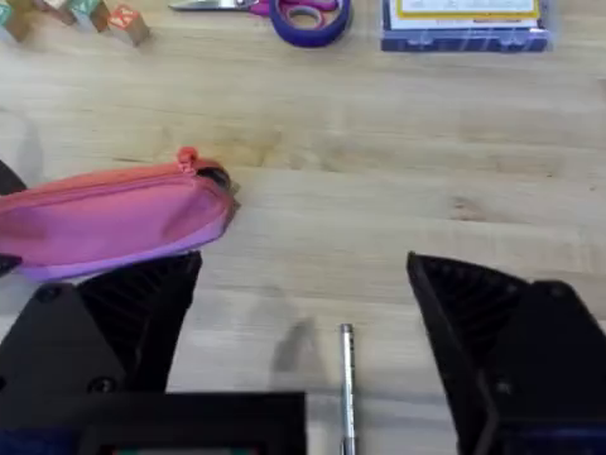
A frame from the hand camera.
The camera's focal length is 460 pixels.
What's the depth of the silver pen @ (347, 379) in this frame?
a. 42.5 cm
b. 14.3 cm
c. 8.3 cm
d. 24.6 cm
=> a.
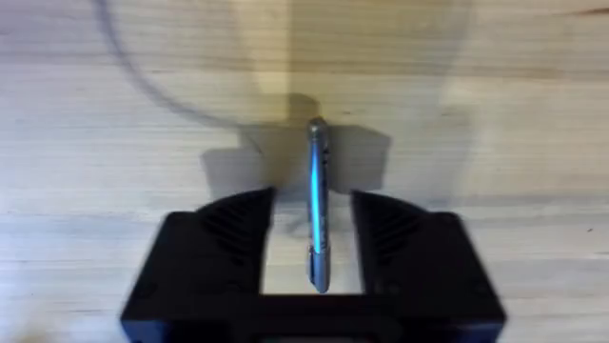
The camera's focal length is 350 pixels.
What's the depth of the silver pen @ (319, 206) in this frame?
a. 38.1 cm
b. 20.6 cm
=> b.
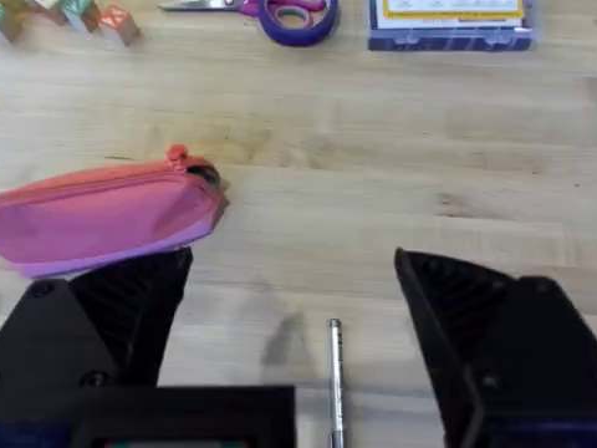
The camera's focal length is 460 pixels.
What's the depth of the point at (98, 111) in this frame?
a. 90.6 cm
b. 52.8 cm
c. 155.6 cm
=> b.
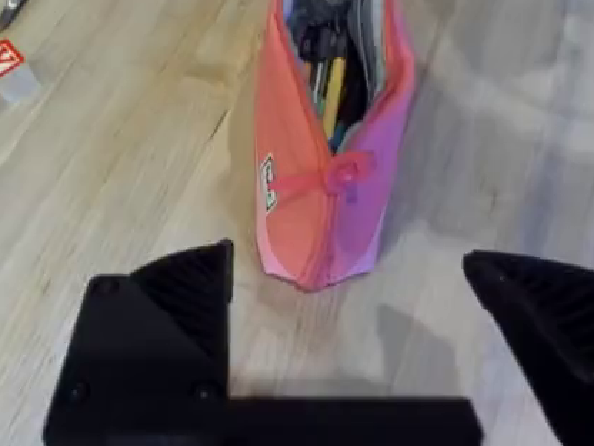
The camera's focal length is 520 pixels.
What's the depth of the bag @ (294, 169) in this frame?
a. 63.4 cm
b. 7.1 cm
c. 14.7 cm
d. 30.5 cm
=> d.
